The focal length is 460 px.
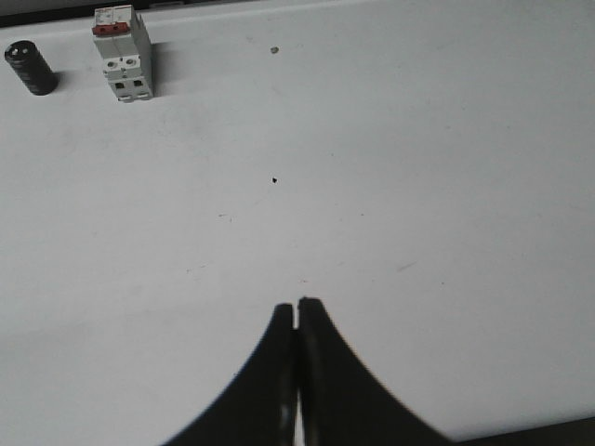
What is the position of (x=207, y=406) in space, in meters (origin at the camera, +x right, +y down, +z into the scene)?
(-0.062, 0.138, 0.328)

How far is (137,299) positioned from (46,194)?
0.461 ft

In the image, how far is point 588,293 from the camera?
14.26 inches

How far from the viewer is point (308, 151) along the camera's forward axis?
1.424ft

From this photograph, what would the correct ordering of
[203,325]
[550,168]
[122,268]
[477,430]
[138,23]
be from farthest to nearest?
1. [138,23]
2. [550,168]
3. [122,268]
4. [203,325]
5. [477,430]

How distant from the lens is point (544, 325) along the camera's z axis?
35.0cm

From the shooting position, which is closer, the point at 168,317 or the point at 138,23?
the point at 168,317

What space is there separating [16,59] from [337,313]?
37.8 centimetres

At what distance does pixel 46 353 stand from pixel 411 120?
14.74 inches

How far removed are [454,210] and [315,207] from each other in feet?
0.396

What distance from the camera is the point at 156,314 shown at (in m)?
0.361

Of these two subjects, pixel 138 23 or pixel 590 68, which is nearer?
pixel 138 23

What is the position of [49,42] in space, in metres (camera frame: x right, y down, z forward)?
(-0.272, -0.189, 0.513)

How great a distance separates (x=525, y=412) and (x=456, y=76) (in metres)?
0.320

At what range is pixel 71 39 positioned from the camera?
51.5cm

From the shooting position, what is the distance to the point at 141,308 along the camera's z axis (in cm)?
36.4

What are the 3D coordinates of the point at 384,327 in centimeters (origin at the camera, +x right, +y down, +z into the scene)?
(6.9, 8.8, 35.2)

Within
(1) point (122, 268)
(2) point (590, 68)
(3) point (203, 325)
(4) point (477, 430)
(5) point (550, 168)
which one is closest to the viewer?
(4) point (477, 430)

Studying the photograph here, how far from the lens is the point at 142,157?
43.6cm

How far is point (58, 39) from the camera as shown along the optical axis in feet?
1.690

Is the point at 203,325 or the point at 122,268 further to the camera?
the point at 122,268

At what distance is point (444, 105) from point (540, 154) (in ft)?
0.327

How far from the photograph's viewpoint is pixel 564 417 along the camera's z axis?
0.318m
